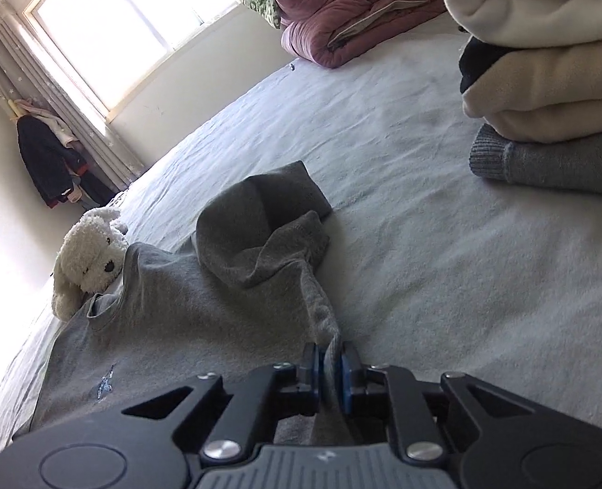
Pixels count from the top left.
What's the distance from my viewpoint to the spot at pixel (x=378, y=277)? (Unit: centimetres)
18.5 cm.
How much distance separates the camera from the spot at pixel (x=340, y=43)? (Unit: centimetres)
Maybe 67.9 cm.
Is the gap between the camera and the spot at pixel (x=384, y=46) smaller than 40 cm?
No.
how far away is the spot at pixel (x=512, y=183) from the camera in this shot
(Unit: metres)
0.171 m.
